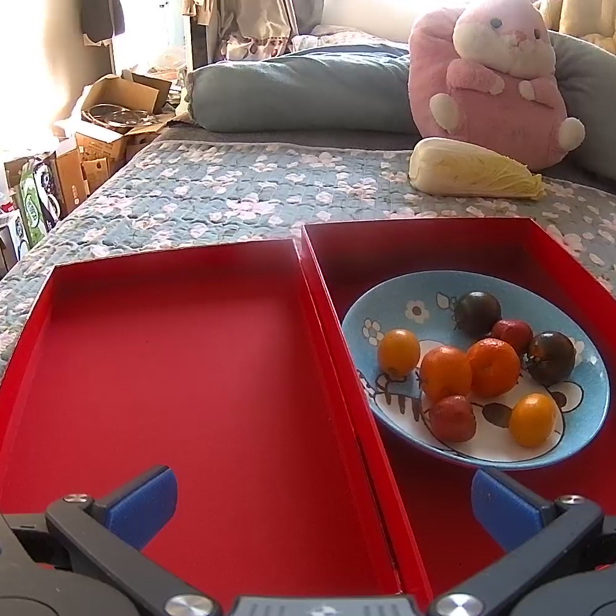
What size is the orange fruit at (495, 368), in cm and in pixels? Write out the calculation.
True size ≈ 3.9 cm
Edges: (489, 338), (500, 394)
Size in pixels = sqrt((500 - 489)^2 + (394 - 338)^2) = 57 px
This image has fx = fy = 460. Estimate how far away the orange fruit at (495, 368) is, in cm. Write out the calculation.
Depth = focal length * true size / size in pixels = 460 * 3.9 / 57 = 31.5 cm
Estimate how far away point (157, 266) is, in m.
0.397
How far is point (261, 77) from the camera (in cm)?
73.7
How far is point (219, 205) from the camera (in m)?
0.542
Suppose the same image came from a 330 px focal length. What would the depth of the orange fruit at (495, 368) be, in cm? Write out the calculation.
Depth = focal length * true size / size in pixels = 330 * 3.9 / 57 = 22.6 cm
